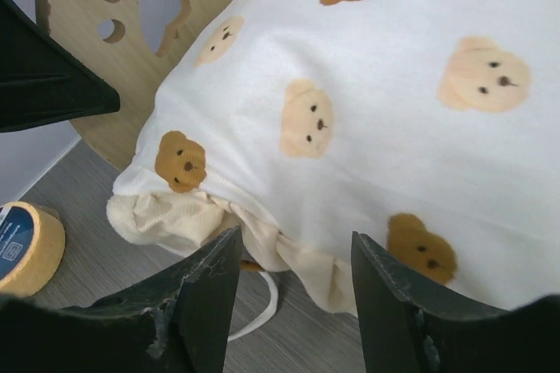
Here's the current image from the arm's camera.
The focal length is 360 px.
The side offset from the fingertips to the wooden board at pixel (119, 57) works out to 11 centimetres left.
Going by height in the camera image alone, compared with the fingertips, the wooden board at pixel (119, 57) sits higher.
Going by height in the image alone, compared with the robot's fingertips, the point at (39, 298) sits lower.
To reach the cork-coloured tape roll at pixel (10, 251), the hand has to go left.
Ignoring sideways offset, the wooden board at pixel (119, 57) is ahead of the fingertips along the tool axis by 13 centimetres.
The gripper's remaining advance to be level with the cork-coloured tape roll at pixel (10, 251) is 11 centimetres.
